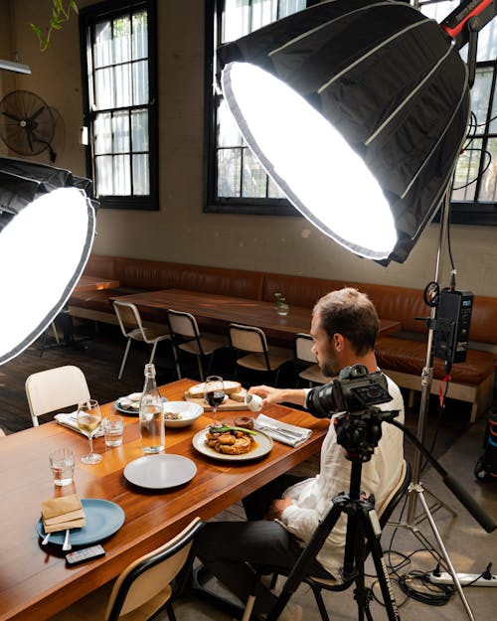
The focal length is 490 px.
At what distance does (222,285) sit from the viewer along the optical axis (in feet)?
19.4

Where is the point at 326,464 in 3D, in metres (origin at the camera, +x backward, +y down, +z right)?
(-1.54, 0.48, 0.24)

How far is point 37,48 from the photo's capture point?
7.81 meters

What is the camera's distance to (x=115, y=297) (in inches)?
223

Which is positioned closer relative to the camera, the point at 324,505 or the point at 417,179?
the point at 417,179

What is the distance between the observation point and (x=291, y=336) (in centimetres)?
381

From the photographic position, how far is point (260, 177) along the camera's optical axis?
5.61 m

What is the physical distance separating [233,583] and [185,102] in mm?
5615

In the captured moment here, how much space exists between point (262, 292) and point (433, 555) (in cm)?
365

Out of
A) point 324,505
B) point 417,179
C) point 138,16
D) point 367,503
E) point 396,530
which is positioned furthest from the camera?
point 138,16

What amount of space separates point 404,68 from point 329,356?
1150 millimetres

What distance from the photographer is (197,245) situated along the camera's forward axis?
632cm

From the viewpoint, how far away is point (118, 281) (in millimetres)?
6633

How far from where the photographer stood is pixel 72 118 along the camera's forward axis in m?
7.52

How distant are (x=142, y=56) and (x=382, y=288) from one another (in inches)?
174

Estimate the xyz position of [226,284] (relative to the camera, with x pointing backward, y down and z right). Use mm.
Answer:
(-5906, -308, -267)

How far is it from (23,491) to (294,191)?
1.21m

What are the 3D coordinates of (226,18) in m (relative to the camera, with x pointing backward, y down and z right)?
(-5.60, -3.31, -0.25)

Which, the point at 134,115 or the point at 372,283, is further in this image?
the point at 134,115

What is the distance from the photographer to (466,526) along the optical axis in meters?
2.69

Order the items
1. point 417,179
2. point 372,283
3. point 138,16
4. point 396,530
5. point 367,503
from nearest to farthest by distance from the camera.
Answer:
point 417,179 → point 367,503 → point 396,530 → point 372,283 → point 138,16

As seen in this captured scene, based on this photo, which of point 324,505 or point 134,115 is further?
point 134,115

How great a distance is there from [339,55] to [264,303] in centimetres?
449
